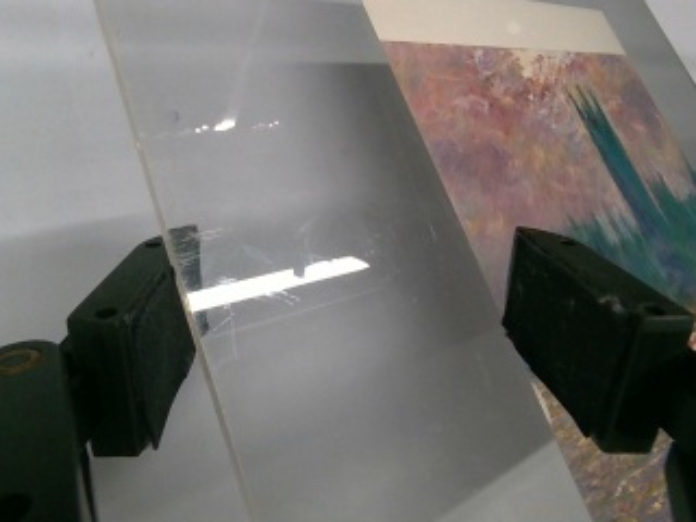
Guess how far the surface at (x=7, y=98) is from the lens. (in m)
0.101 m

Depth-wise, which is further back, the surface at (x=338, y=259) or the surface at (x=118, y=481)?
The surface at (x=338, y=259)

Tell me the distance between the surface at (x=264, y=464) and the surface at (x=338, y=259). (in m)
0.056 m

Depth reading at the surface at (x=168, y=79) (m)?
0.114 m

